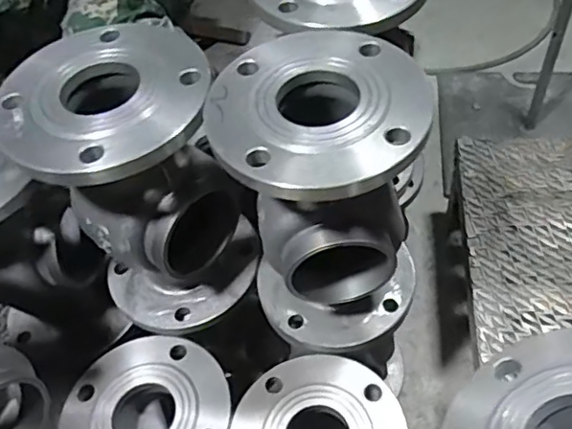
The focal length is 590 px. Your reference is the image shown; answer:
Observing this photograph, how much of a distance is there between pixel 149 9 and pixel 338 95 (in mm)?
497

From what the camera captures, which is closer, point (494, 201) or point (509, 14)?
point (494, 201)

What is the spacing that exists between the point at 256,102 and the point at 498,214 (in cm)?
48.0

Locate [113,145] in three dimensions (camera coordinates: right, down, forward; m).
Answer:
(-0.136, -0.055, 0.477)

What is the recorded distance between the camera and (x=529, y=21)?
1.328 metres

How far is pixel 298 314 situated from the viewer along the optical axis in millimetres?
636

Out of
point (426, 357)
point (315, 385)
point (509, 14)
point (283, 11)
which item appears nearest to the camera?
point (283, 11)

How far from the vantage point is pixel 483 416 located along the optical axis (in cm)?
37.4

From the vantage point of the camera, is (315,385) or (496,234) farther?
(496,234)

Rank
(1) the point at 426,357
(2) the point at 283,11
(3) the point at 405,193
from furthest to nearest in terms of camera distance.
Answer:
(1) the point at 426,357 → (3) the point at 405,193 → (2) the point at 283,11

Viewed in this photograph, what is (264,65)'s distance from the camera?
0.494 meters

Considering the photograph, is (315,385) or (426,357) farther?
(426,357)

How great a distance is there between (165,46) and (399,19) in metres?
0.208

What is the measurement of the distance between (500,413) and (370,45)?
304 mm

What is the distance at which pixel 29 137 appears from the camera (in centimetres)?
46.6

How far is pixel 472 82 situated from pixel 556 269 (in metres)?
0.601

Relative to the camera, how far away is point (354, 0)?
58.7 cm

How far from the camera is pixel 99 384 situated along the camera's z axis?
63.4 centimetres

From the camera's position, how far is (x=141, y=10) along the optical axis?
854 mm

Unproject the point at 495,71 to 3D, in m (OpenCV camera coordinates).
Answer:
(0.455, -0.310, 1.255)

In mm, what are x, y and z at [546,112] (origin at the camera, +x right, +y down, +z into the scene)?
(529, -208, 1169)

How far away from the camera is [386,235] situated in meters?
0.523

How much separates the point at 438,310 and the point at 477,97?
1.639ft
